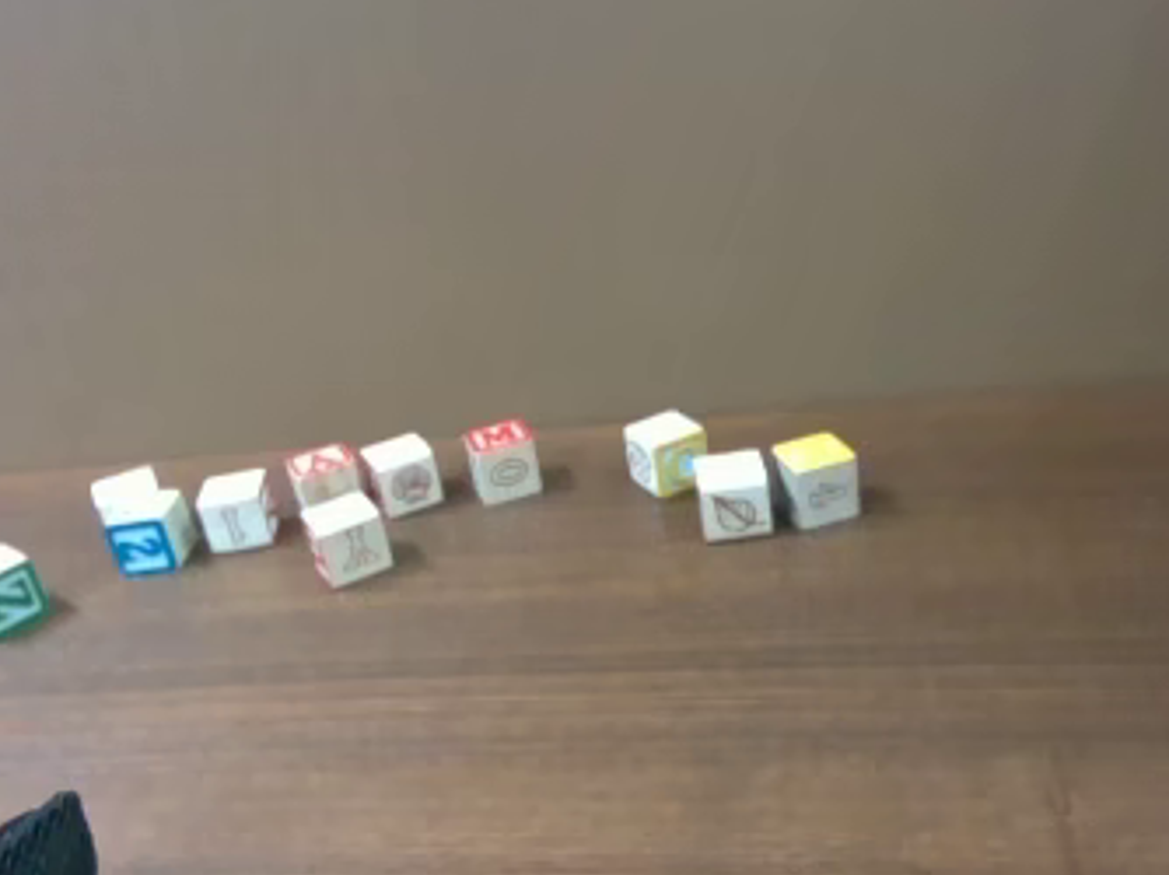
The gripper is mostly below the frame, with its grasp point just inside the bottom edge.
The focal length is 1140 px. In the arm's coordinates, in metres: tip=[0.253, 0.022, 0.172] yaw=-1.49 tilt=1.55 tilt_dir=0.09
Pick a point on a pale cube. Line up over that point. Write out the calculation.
Pale cube: at (733, 474)
Where the gripper would land: below the image
Offset right in the image: about 0.018 m
Offset up in the image: about 0.378 m
Image right, in the arm's axes = (cos(yaw), sin(yaw)) = (cos(-1.49), sin(-1.49)) = (0.081, -0.997)
Image up, in the arm's axes = (-sin(yaw), cos(yaw)) = (0.997, 0.081)
Move = offset right * image right + offset up * image up = 0.018 * (0.081, -0.997) + 0.378 * (0.997, 0.081) = (0.378, 0.013) m
Target = tip + move = (0.253, 0.022) + (0.378, 0.013) = (0.631, 0.035) m
Distance to move = sqrt(0.378^2 + 0.013^2) = 0.378 m
Lined up already (within 0.02 m)? 0.378 >= 0.02, so no
